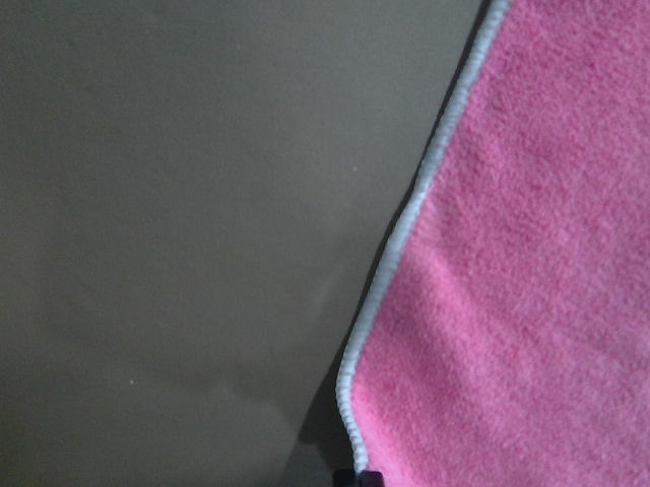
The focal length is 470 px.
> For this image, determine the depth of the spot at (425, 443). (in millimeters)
179 millimeters
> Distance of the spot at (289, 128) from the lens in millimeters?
167 millimeters
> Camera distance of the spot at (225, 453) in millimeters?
177 millimeters
